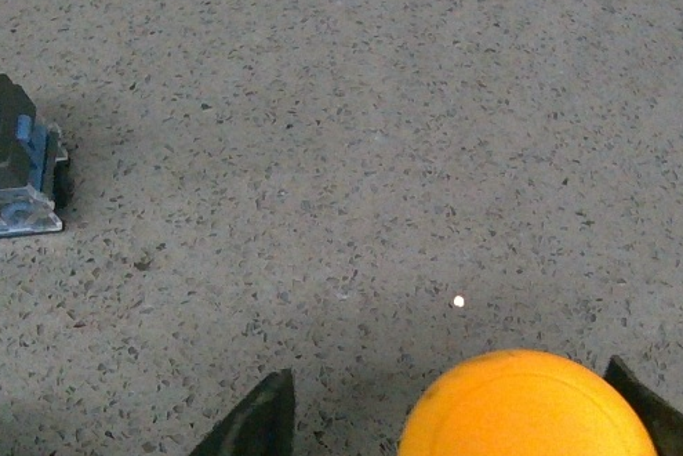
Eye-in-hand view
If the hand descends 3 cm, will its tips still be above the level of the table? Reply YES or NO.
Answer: YES
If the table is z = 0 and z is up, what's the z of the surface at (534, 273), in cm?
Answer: 0.0
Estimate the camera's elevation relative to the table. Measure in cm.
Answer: 15.4
